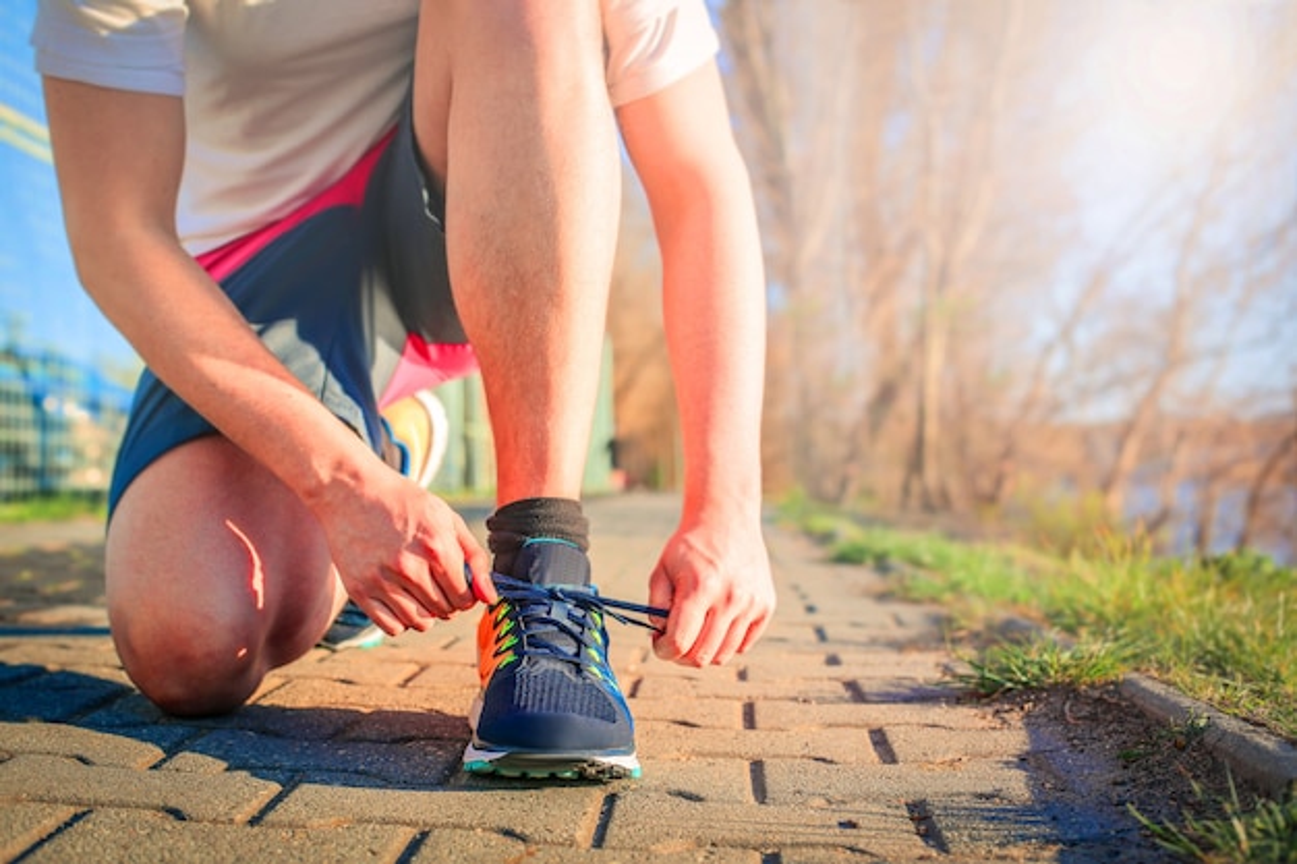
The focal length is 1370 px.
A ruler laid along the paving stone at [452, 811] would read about 7.2 inches.
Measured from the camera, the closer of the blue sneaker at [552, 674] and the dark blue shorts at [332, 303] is the blue sneaker.
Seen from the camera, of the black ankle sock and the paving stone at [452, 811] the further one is the black ankle sock.
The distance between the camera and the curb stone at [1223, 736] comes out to 32.5 inches.
